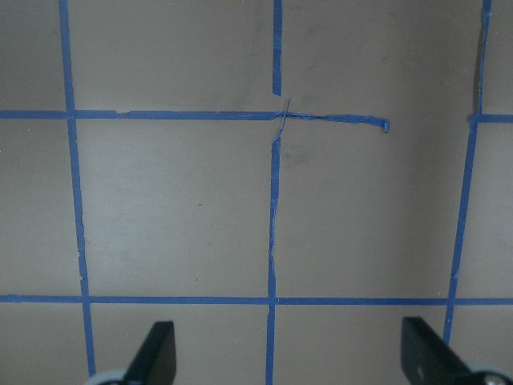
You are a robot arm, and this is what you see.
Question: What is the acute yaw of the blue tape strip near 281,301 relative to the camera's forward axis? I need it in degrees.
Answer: 89

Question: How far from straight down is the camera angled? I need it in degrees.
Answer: 12

